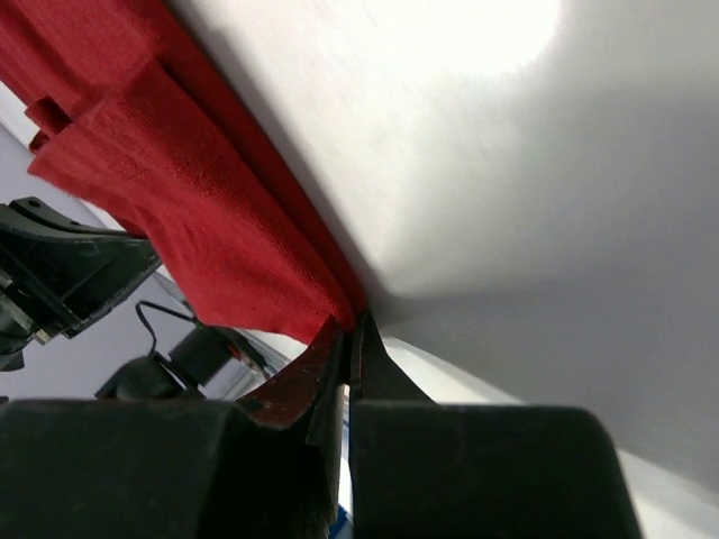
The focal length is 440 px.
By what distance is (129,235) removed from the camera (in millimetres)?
307

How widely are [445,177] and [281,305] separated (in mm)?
103

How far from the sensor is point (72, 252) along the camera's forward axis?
303mm

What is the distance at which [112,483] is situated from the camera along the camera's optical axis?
0.099ft

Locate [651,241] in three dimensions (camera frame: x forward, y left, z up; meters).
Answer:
(0.056, -0.036, 0.003)

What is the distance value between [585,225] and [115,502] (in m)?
0.061

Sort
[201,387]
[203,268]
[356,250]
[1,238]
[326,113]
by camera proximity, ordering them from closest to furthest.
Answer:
1. [326,113]
2. [356,250]
3. [203,268]
4. [1,238]
5. [201,387]

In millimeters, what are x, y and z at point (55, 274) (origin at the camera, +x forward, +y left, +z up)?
(302, 217, -5)

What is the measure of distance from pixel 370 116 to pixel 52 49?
13.8cm

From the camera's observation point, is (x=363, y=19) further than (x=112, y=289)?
No

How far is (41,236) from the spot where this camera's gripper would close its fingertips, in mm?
261

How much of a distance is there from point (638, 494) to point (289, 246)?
0.365 ft

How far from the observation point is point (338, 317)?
130mm

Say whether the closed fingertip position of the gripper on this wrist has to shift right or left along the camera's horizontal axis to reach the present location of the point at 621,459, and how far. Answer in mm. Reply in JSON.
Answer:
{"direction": "right", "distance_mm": 66}

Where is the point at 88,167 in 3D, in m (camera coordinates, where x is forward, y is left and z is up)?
(0.172, 0.110, 0.039)

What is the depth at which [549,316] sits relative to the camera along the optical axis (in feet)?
0.270

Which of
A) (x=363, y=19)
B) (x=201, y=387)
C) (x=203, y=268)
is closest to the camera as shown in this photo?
(x=363, y=19)

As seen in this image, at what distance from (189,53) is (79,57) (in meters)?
0.068

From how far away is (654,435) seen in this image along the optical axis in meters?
0.087

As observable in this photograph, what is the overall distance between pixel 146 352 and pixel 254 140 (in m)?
0.815

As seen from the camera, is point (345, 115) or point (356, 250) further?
point (356, 250)

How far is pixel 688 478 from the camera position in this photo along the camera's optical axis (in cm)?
9.1

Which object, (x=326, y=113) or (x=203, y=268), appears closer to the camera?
(x=326, y=113)

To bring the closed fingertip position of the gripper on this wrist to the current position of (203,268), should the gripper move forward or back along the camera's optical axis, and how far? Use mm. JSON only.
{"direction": "forward", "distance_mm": 40}

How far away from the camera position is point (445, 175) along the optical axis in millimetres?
74

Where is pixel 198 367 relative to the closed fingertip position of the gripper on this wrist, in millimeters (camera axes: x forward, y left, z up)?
(385, 202, -104)

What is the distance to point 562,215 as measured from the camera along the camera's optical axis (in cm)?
6.3
